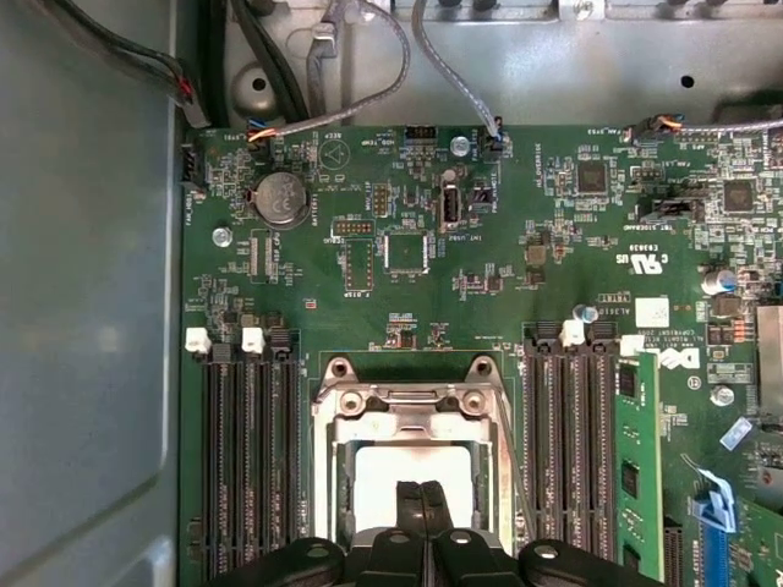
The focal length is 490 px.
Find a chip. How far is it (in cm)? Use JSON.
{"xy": [591, 171], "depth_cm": 19.0}
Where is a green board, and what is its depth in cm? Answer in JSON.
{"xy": [395, 287], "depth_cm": 19.0}
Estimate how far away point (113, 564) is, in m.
0.147
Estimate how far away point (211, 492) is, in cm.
18.4
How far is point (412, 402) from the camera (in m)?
0.181
